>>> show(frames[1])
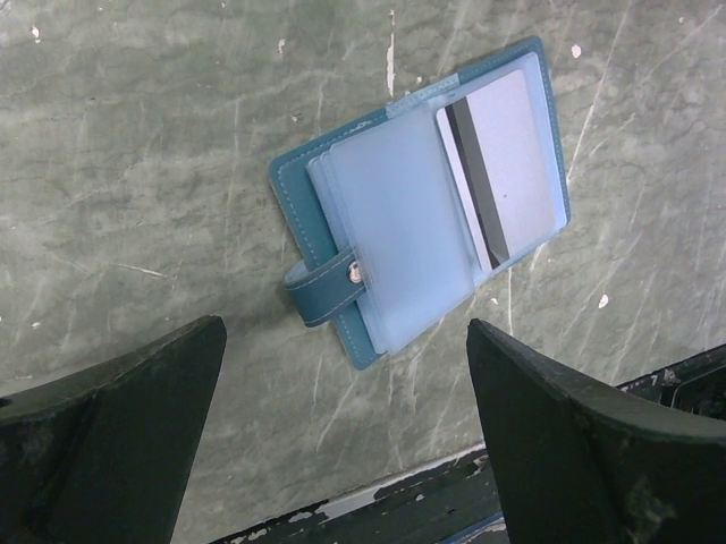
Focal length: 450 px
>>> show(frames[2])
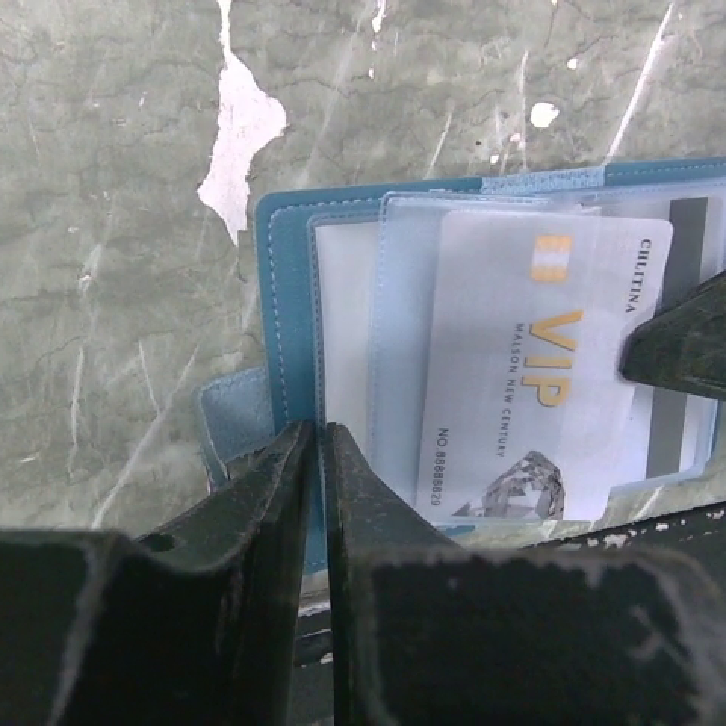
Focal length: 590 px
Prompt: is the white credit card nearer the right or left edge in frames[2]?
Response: right

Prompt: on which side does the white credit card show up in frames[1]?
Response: right

